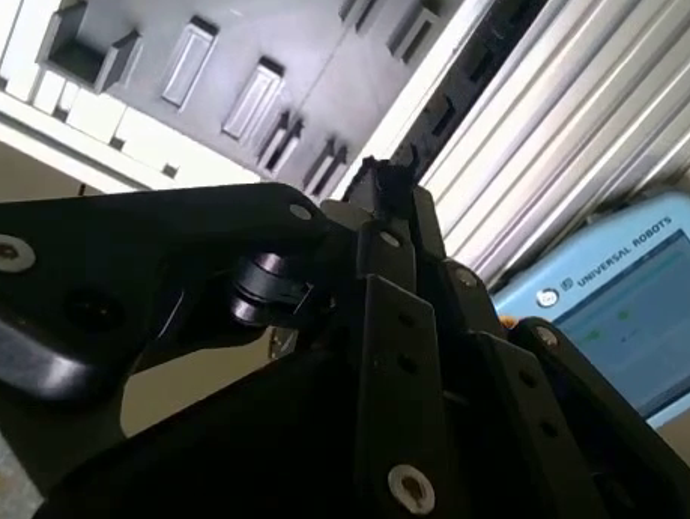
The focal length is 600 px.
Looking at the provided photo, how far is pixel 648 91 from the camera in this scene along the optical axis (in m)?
0.393

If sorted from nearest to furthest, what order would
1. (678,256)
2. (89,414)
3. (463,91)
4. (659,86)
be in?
(89,414) < (463,91) < (659,86) < (678,256)

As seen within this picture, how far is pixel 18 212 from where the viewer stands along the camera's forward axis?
7.9 centimetres

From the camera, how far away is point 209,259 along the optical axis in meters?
0.094

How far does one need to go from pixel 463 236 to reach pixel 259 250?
1.224 ft

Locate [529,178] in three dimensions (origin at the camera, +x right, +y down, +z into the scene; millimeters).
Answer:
(136, -60, 429)

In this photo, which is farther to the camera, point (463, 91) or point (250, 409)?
point (463, 91)

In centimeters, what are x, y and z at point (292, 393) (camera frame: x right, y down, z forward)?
(-0.7, 1.8, 8.2)

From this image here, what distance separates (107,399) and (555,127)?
15.56 inches

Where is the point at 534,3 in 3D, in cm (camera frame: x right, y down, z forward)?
(4.4, -6.0, 13.4)

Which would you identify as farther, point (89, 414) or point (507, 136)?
point (507, 136)

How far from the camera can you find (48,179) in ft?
4.357

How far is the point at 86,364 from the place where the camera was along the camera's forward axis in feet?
0.217

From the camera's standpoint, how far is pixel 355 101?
1.279 feet

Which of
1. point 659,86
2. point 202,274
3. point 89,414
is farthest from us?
point 659,86

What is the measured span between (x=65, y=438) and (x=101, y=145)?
38.9 cm

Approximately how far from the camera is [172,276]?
8.9 centimetres

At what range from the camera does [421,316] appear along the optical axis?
0.096 meters

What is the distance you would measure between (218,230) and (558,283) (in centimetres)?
38.4

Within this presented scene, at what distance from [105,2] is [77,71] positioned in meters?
0.047

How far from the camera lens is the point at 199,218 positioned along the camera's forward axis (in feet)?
0.314

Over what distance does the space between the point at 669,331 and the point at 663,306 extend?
0.029 meters
